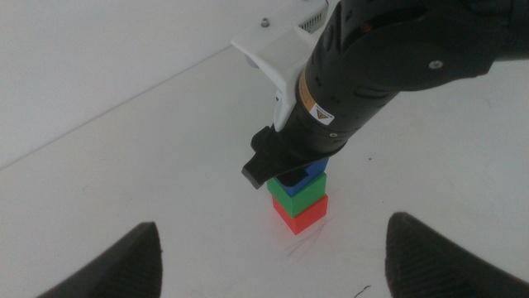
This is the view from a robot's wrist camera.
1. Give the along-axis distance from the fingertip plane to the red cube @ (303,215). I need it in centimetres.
28.3 centimetres
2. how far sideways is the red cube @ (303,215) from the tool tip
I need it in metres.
Right by 0.043 metres
